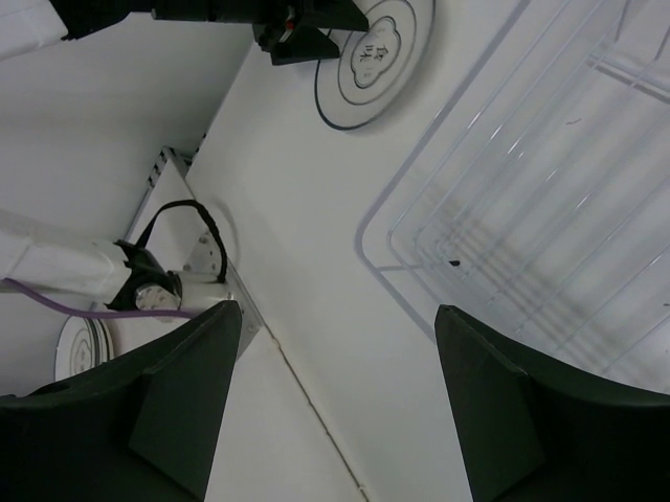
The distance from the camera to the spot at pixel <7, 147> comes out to 0.650 meters.
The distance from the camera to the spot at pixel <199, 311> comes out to 0.554 meters.
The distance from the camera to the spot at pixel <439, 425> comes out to 0.377 meters.
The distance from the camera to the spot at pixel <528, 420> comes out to 0.077 meters.
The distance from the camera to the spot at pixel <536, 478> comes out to 0.074 meters.
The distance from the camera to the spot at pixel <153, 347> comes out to 0.100 meters.
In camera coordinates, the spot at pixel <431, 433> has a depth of 0.381 meters.
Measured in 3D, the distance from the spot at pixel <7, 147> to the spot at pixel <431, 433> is 0.753 meters.
